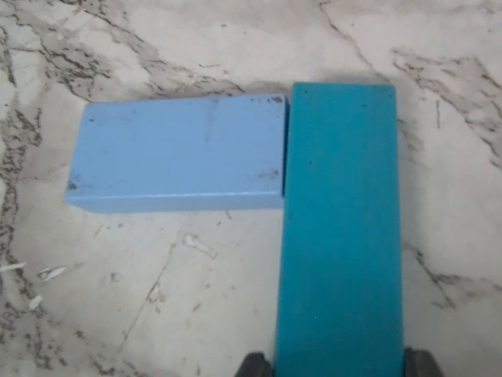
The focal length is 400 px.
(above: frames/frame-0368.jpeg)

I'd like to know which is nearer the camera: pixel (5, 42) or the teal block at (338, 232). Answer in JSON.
{"value": "teal block at (338, 232)"}
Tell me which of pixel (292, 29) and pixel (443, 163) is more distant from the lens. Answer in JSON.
{"value": "pixel (292, 29)"}
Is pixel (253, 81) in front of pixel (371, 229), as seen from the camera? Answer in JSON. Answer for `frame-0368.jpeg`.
{"value": false}
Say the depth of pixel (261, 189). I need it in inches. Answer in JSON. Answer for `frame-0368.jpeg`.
{"value_in": 4.2}
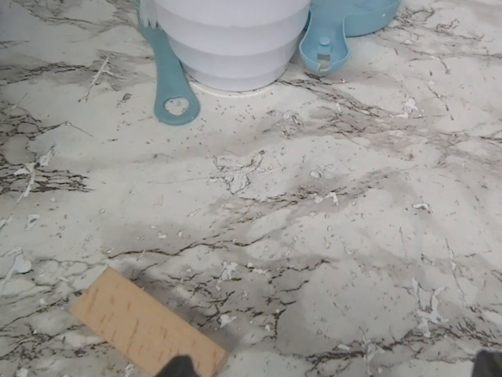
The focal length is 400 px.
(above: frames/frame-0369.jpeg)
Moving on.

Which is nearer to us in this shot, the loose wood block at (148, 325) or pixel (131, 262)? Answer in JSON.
{"value": "loose wood block at (148, 325)"}
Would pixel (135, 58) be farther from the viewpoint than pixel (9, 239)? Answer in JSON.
{"value": true}
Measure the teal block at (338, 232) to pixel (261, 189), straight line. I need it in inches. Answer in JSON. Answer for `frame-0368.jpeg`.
{"value_in": 0.9}
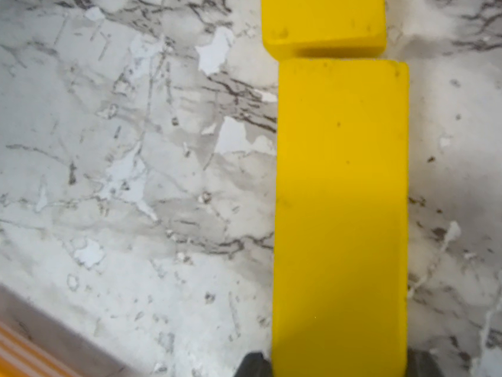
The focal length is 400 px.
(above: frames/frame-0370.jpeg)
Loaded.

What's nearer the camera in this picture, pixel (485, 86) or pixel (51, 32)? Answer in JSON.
{"value": "pixel (485, 86)"}
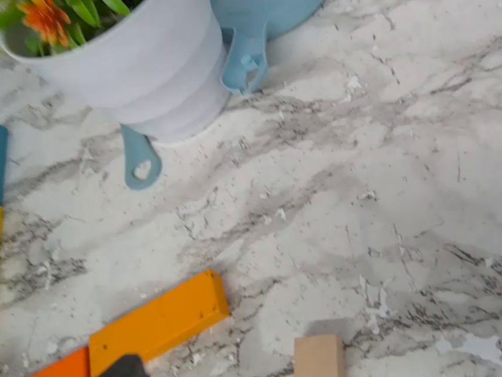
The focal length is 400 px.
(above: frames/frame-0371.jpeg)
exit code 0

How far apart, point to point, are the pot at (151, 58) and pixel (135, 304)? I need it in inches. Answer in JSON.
{"value_in": 6.1}
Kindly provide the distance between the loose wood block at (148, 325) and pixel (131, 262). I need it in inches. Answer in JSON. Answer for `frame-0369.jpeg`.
{"value_in": 1.7}
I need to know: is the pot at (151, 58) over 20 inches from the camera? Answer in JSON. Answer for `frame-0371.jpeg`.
{"value": false}
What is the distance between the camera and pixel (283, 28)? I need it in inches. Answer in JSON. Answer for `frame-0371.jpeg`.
{"value_in": 13.4}
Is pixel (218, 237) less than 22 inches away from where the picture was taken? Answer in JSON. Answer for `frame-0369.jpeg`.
{"value": true}
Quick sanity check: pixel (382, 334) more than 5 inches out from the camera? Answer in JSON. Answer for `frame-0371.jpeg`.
{"value": true}
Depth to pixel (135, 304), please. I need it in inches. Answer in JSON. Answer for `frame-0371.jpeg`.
{"value_in": 11.7}
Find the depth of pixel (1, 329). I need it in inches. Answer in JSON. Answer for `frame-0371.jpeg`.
{"value_in": 13.2}
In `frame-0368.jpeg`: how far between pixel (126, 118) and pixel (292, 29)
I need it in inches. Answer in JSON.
{"value_in": 2.3}
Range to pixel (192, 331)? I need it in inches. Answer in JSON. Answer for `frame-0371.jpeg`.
{"value_in": 10.4}
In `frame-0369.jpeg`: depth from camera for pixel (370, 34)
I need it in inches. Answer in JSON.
{"value_in": 13.8}
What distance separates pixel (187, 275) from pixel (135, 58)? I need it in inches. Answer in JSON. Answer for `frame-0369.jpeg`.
{"value_in": 7.0}
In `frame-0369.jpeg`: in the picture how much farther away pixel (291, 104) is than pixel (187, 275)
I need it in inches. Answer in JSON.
{"value_in": 2.6}
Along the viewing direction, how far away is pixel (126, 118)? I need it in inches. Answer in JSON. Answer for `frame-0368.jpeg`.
{"value_in": 4.9}
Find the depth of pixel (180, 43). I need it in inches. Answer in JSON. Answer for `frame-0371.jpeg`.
{"value_in": 10.5}
